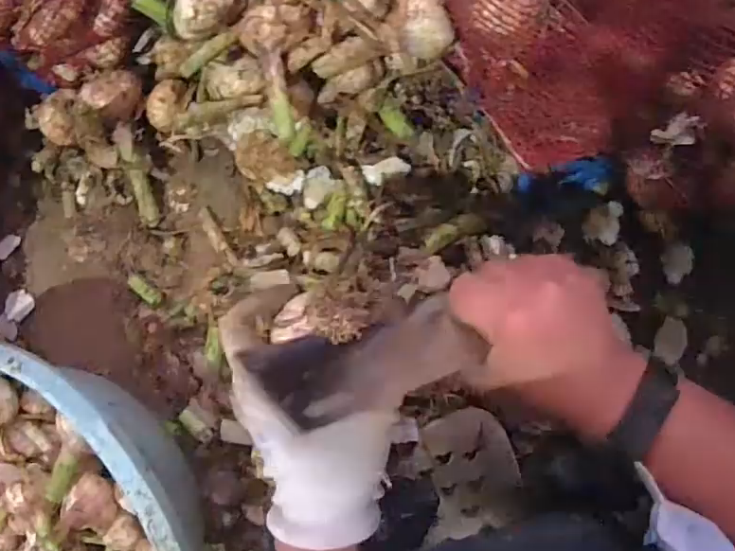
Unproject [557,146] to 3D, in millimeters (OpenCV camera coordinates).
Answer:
(138, -92, 399)

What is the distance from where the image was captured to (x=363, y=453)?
27.3 cm

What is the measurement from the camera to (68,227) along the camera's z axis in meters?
0.577

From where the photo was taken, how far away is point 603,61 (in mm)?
297

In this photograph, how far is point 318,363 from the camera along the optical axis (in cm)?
26.2

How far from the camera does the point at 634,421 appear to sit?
0.902ft

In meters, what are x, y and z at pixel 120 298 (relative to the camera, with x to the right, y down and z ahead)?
(-0.265, 0.028, 0.588)

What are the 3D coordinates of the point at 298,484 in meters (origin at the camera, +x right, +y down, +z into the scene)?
(-0.034, 0.104, 0.276)

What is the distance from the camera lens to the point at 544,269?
29.3 cm

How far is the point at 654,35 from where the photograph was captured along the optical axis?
0.901ft

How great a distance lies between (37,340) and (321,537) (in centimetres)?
49.6

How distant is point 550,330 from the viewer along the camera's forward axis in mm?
282

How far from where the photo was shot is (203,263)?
0.556 meters
